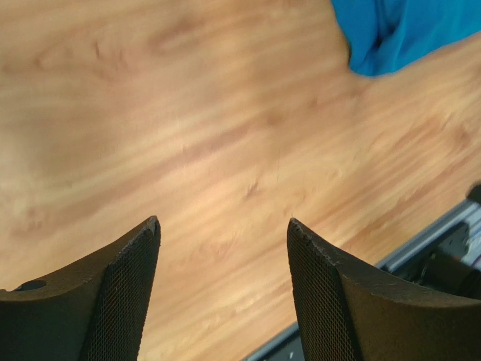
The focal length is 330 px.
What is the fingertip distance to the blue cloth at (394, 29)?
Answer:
0.285m
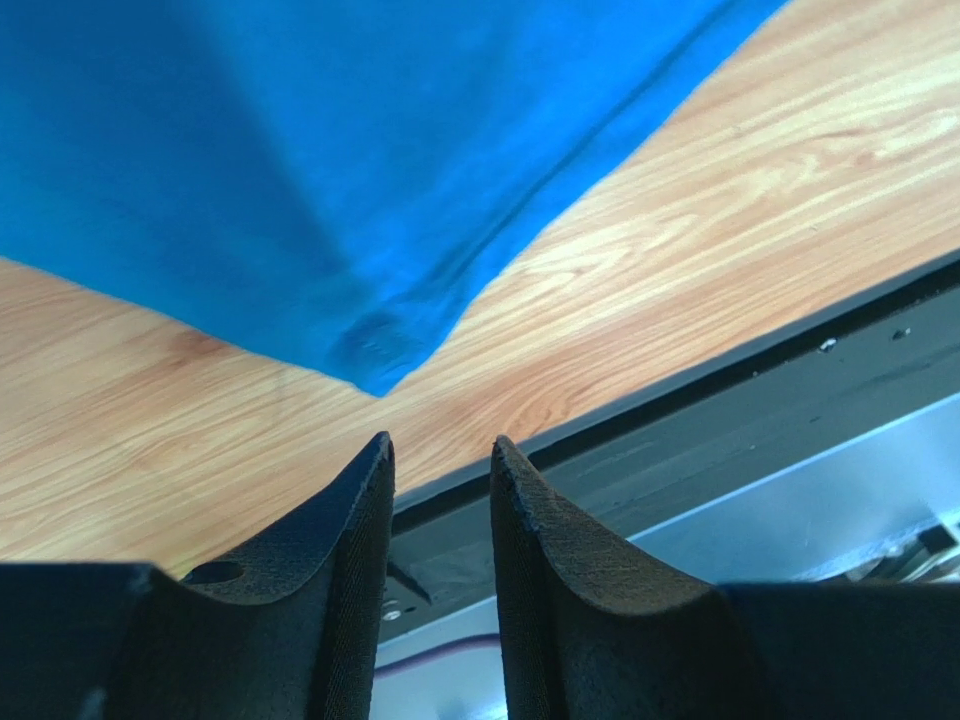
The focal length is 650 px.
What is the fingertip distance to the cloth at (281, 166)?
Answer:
0.070m
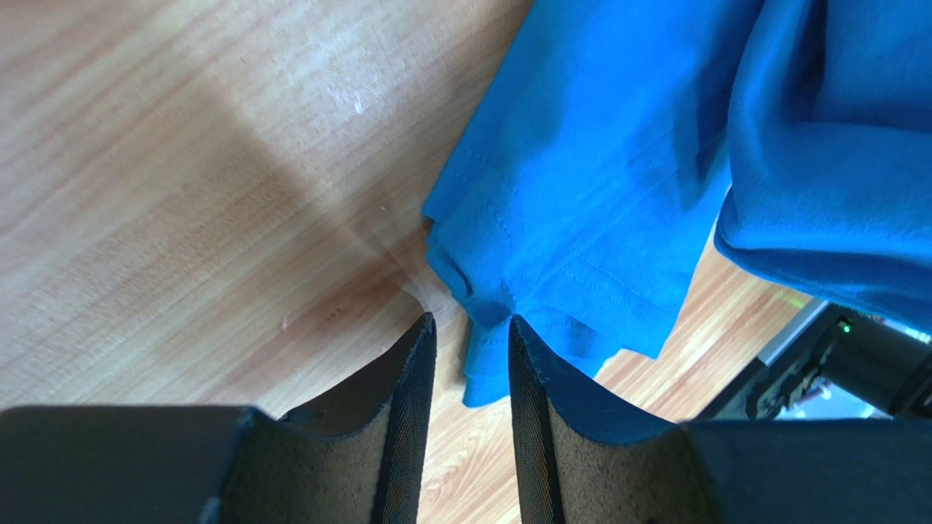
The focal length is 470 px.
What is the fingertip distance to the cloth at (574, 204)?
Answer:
0.050m
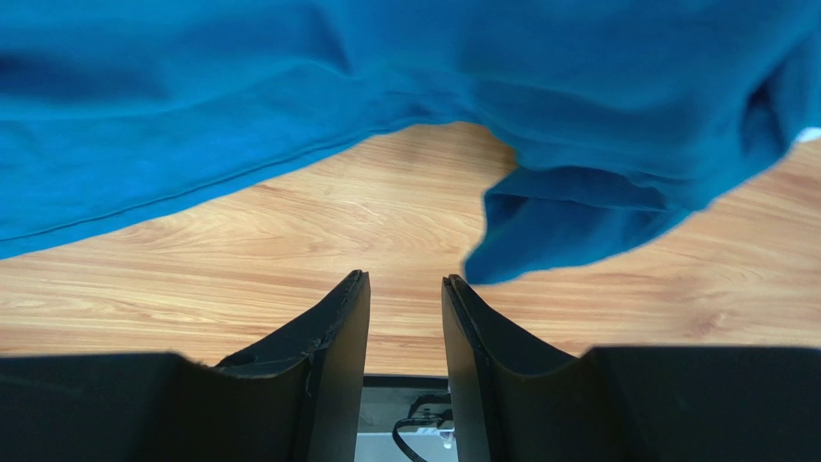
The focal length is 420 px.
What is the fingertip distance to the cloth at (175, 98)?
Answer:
0.105m
